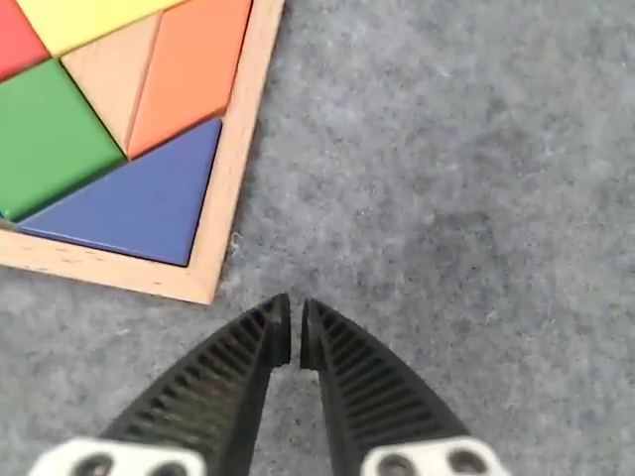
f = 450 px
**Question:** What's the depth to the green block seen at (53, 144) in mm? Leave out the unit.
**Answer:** 127

